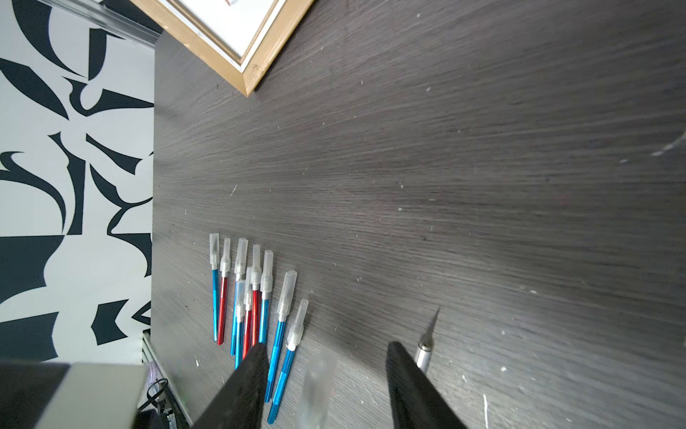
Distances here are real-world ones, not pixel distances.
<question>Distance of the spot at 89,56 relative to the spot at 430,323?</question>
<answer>0.826 m</answer>
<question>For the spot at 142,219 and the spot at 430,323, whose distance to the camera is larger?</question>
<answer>The spot at 142,219</answer>
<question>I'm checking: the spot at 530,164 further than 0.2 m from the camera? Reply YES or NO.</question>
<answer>NO</answer>
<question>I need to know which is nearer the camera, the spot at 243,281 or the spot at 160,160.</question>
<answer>The spot at 243,281</answer>
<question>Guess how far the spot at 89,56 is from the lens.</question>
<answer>0.540 m</answer>
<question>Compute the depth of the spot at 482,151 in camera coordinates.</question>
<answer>0.131 m</answer>
